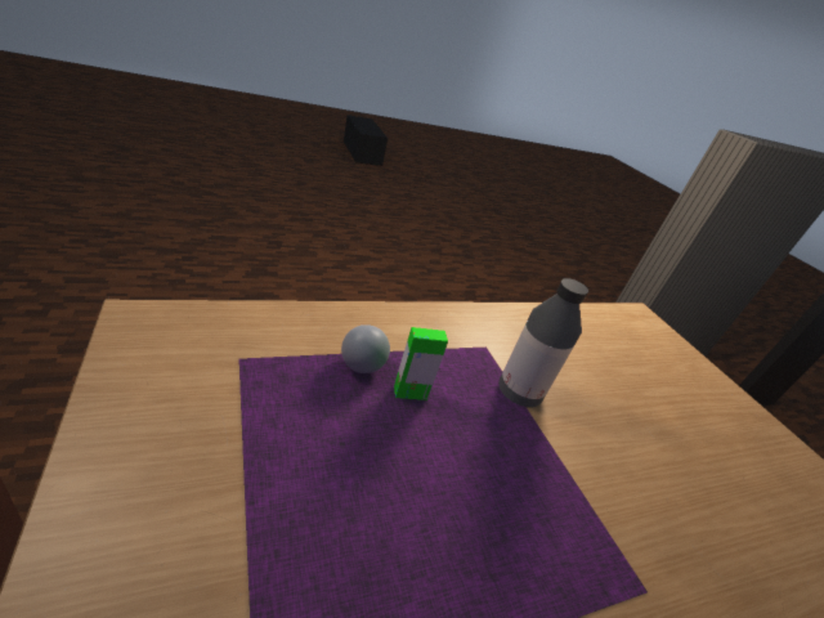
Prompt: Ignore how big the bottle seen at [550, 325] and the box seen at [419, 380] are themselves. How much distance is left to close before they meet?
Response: 4.0 in

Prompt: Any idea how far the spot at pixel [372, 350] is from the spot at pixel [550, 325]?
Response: 7.8 in

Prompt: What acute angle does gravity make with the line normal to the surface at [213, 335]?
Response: 0 deg

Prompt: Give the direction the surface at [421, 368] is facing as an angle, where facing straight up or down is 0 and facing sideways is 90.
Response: 90 deg

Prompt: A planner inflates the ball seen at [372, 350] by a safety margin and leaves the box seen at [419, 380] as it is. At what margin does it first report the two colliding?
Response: 0.7 in

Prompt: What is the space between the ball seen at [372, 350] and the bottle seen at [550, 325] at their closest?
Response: 5.8 in

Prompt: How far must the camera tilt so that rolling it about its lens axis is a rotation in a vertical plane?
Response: 34 deg

